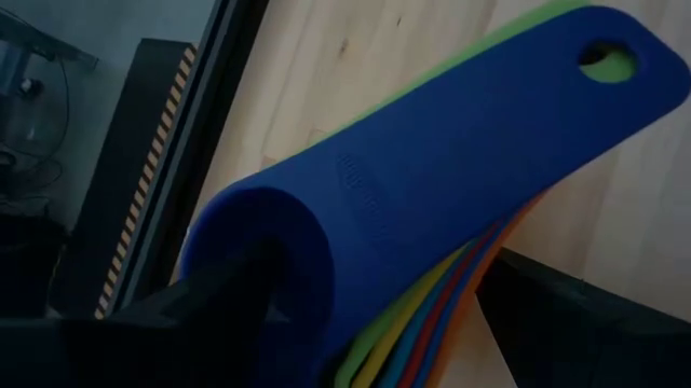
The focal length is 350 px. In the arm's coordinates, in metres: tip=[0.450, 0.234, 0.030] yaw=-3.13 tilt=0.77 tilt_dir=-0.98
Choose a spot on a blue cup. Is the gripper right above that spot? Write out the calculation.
Blue cup: at (433, 162)
Spot straight below the gripper: (380, 257)
Gap right in the image ≈ 0.026 m
Gap up in the image ≈ 0.017 m
Image right, in the arm's axes = (cos(yaw), sin(yaw)) = (cos(-3.13), sin(-3.13)) = (-1.000, -0.012)
Image up, in the arm's axes = (-sin(yaw), cos(yaw)) = (0.012, -1.000)
Move = gap right × image right + gap up × image up = 0.026 × (-1.000, -0.012) + 0.017 × (0.012, -1.000) = (-0.026, -0.017) m
Goal = tip + move = (0.450, 0.234) + (-0.026, -0.017) = (0.424, 0.217) m
Length of the move = √((-0.026)² + (-0.017)²) = 0.031 m
Lined up (within 0.02 m)? 0.031 ≥ 0.02, so no
